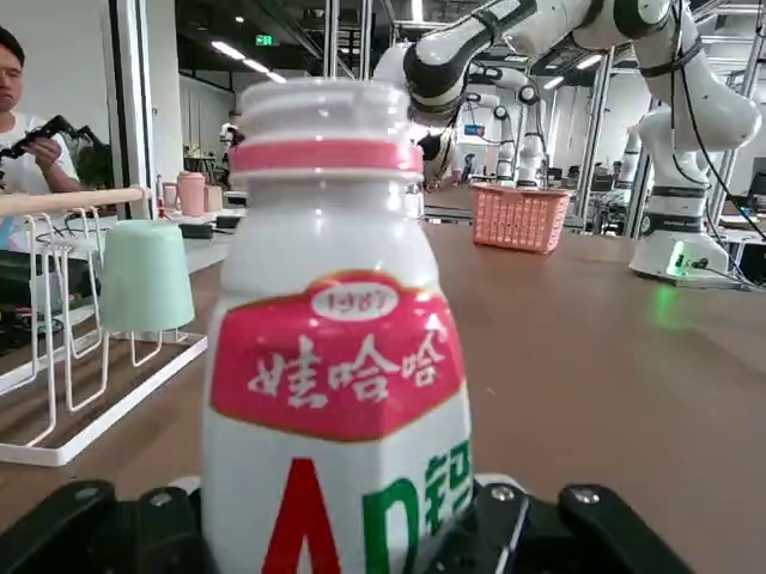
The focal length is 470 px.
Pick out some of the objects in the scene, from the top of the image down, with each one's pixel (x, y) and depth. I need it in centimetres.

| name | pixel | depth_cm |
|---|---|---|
| pink bottle | [190, 185] | 161.9 |
| pink plastic basket | [511, 218] | 133.7 |
| mint green cup | [146, 281] | 37.3 |

